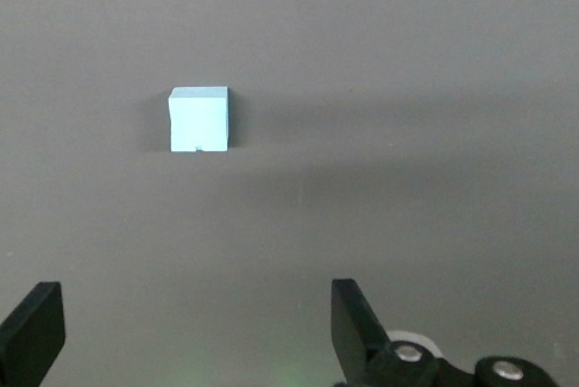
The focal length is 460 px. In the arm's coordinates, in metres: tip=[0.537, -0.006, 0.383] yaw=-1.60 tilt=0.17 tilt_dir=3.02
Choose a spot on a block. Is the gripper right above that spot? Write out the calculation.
Block: pixel (196, 107)
Going straight down, the gripper lands at: (223, 115)
Error right in the image ≈ -0.027 m
Error up in the image ≈ 0.007 m
Image right, in the arm's axes = (cos(yaw), sin(yaw)) = (cos(-1.60), sin(-1.60)) = (-0.029, -1.000)
Image up, in the arm's axes = (-sin(yaw), cos(yaw)) = (1.000, -0.029)
Move = error right × image right + error up × image up = -0.027 × (-0.029, -1.000) + 0.007 × (1.000, -0.029) = (0.008, 0.027) m
Target = tip + move = (0.537, -0.006) + (0.008, 0.027) = (0.545, 0.021) m
Length of the move = √(0.008² + 0.027²) = 0.028 m
Lined up (within 0.02 m)? 0.028 ≥ 0.02, so no
